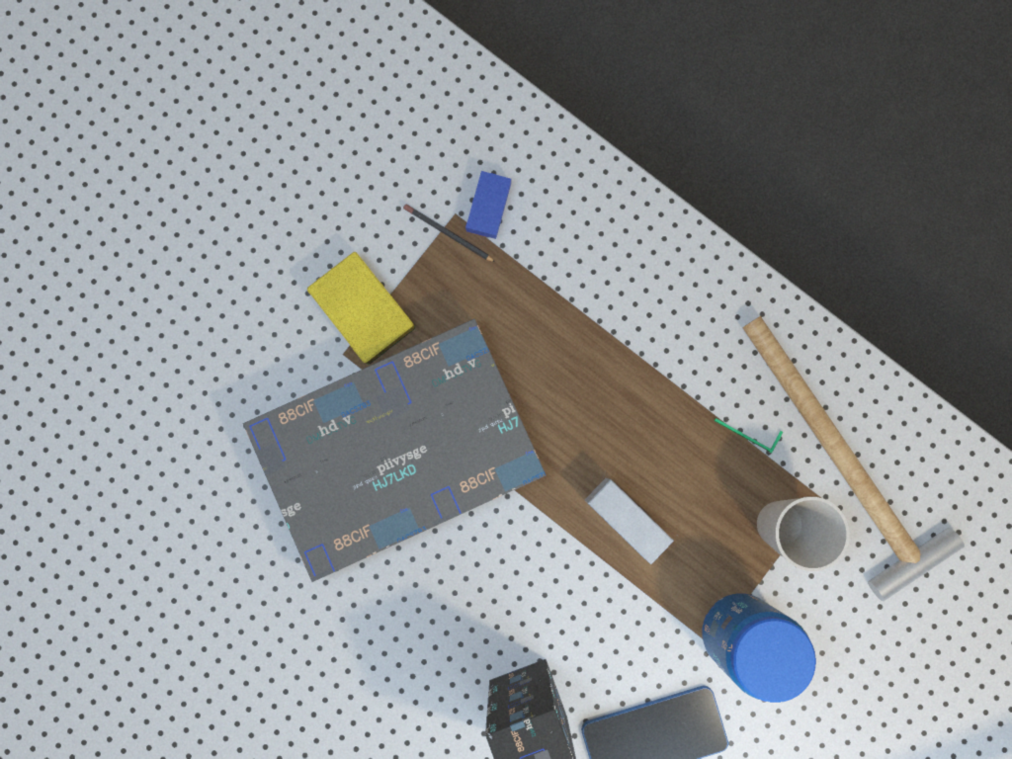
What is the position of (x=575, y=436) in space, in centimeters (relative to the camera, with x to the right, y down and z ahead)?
(8.0, 6.5, 107.6)

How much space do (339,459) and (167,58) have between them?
0.524m

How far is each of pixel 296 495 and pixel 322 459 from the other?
0.159 feet

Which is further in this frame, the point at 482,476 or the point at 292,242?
the point at 292,242

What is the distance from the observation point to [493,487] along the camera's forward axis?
1021mm

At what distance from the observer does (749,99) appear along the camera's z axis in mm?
1813

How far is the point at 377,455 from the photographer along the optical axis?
102.4cm

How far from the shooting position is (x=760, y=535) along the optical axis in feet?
3.481

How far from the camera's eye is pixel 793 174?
5.916 ft

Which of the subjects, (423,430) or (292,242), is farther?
(292,242)

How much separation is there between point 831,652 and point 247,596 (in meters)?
0.668

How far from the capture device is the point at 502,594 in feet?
3.498

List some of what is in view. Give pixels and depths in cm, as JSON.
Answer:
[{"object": "block", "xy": [629, 520], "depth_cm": 101.5}, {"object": "box", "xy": [393, 450], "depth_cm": 102.4}]

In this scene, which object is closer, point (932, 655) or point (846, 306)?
point (932, 655)

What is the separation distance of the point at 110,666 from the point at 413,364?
490 millimetres

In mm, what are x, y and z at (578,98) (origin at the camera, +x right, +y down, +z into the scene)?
(141, -546, 1814)

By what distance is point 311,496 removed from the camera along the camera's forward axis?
102.1cm

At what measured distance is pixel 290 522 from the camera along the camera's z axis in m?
1.019
